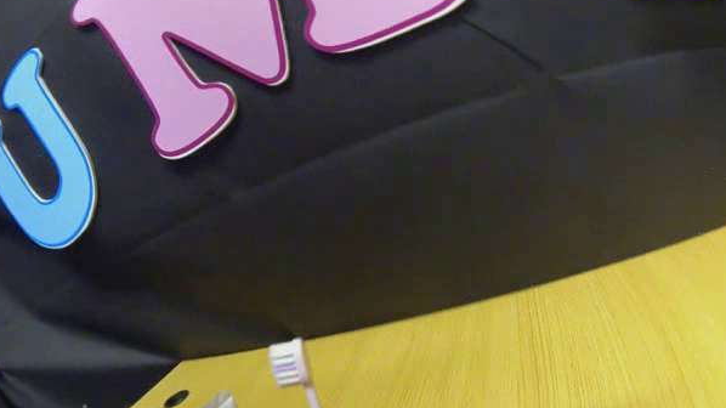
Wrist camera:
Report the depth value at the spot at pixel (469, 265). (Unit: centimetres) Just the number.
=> 41.0
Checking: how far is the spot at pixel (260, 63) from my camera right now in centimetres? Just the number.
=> 35.2
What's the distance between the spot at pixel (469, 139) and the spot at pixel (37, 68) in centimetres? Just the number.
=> 56.4
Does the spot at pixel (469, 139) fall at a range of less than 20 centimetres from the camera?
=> Nope.
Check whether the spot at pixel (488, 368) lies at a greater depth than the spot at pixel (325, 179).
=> Nope.
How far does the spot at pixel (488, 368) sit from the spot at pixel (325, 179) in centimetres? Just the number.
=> 25.8
